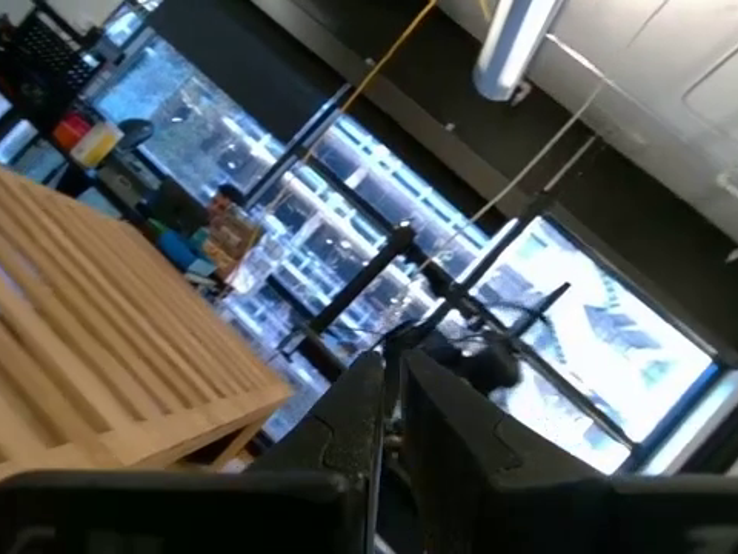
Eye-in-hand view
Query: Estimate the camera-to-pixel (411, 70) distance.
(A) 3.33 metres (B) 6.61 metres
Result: (A) 3.33 metres
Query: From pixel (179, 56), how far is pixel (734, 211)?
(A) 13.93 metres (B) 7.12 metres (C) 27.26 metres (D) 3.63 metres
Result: (D) 3.63 metres
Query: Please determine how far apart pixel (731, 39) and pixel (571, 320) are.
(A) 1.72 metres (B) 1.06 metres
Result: (A) 1.72 metres
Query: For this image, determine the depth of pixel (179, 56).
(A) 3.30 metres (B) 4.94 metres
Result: (A) 3.30 metres
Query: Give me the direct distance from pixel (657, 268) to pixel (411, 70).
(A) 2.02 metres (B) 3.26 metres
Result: (A) 2.02 metres
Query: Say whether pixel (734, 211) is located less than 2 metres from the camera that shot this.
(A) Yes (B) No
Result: (B) No
